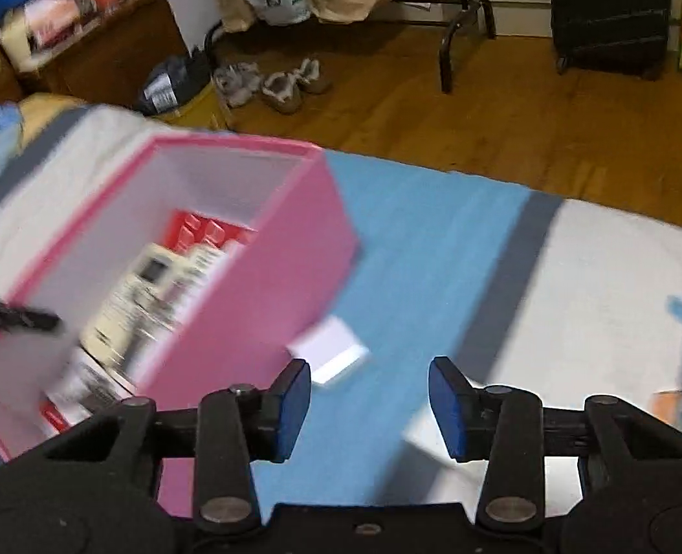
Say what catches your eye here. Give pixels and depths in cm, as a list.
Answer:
- box (257, 304): 28.8 cm
- nightstand (108, 46): 105.5 cm
- small white adapter (332, 351): 32.1 cm

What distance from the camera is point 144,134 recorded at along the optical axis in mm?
683

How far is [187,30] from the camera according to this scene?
5.273 feet

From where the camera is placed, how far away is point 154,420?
0.088 meters

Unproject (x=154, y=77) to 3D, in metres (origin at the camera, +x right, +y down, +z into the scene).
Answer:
(-0.498, -0.517, 1.125)

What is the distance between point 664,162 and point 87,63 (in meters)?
1.459

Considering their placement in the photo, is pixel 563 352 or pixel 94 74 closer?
pixel 563 352

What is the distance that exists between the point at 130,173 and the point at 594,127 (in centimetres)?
111.4

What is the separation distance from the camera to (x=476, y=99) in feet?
4.104

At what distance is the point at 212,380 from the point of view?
267 millimetres

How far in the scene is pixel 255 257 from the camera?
281mm

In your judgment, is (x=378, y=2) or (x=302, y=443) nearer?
(x=302, y=443)

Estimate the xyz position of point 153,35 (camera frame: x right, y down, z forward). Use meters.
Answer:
(-0.533, -0.664, 1.148)

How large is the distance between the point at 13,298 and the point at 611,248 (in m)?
0.484

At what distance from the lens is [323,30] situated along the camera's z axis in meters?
1.759

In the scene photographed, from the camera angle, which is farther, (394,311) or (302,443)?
(394,311)

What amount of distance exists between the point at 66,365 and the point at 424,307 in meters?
0.319

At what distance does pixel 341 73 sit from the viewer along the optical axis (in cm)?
150.5
